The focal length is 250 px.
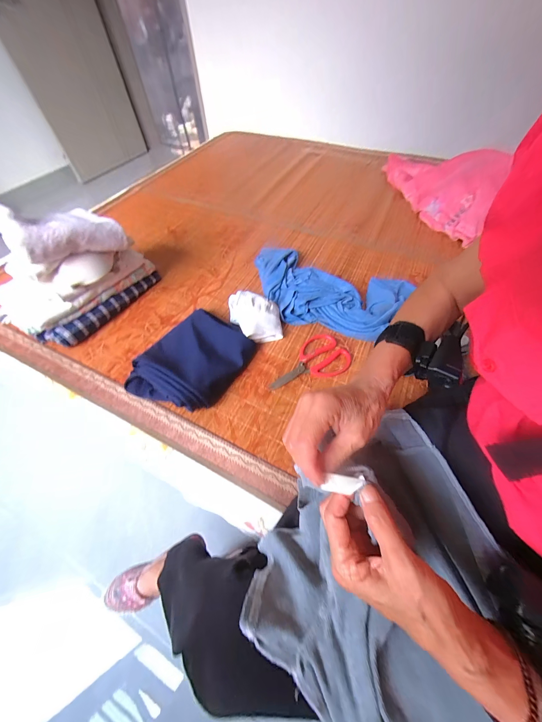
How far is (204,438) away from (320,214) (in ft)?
2.679

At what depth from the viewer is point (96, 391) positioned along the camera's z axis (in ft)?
1.625

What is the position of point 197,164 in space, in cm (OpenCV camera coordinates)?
(-35.0, -93.3, 118.1)

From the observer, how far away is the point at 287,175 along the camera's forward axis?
103.7 centimetres

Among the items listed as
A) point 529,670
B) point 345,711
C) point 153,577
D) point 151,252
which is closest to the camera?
point 529,670

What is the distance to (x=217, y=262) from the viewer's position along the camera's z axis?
2.439ft

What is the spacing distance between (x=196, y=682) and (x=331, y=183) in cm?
128.4

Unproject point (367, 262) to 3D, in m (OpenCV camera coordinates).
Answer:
(0.282, -0.288, 0.724)

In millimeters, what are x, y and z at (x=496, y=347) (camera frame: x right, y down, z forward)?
(188, -11, 207)

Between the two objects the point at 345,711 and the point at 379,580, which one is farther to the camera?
the point at 345,711

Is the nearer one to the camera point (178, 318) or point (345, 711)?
point (345, 711)

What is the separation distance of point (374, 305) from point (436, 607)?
0.542m

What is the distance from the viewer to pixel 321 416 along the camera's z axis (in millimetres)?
209

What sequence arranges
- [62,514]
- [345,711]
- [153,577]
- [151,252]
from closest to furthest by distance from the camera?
[345,711] → [153,577] → [151,252] → [62,514]

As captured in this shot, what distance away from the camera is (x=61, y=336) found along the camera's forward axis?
1.768 feet

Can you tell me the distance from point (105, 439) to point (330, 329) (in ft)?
3.499

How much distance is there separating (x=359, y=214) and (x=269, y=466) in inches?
34.49

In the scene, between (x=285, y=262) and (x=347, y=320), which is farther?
(x=285, y=262)

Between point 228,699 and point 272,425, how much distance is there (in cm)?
30.6

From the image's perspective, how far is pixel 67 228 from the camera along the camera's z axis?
0.449 m

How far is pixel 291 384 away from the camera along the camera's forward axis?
50.8 centimetres

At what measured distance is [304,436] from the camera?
8.14 inches

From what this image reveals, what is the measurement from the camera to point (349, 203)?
908 mm
